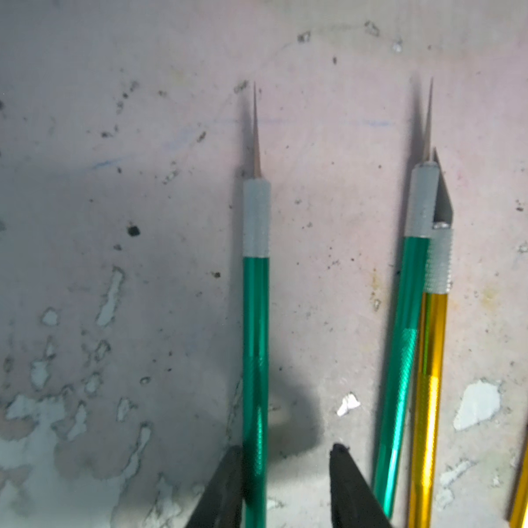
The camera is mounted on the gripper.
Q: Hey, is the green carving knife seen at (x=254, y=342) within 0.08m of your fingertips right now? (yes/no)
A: Yes
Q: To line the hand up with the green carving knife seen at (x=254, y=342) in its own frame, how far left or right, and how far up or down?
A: 0.010m to the left / 0.033m up
